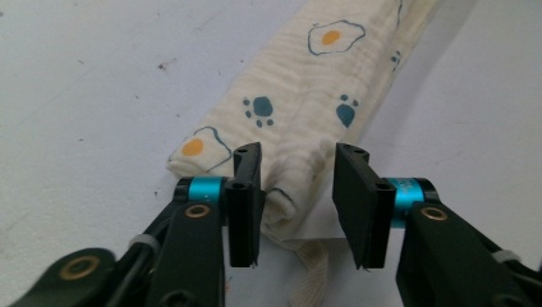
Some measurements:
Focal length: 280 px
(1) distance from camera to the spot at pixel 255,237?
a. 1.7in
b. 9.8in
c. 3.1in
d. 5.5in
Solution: c
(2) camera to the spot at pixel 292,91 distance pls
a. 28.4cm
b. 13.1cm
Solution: b
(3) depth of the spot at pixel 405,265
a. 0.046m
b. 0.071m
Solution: b
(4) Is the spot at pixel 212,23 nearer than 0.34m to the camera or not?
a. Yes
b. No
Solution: a
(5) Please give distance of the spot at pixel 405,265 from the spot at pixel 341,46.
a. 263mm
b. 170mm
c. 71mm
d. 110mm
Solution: d
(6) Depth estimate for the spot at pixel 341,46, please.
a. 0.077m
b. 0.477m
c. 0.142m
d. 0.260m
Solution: c
